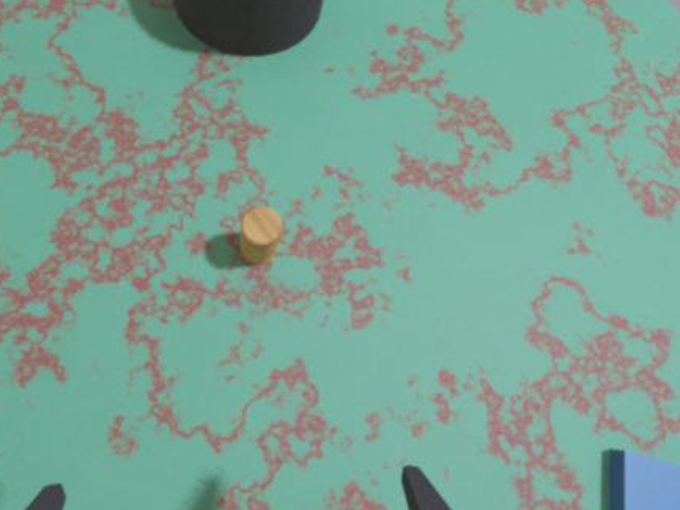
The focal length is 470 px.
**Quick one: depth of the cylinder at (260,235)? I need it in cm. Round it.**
about 21 cm

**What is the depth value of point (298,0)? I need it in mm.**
about 257 mm

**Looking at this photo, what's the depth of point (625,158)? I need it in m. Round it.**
about 0.31 m

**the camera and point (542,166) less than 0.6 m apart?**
yes

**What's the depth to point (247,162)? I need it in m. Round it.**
about 0.26 m

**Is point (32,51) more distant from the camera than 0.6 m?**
no

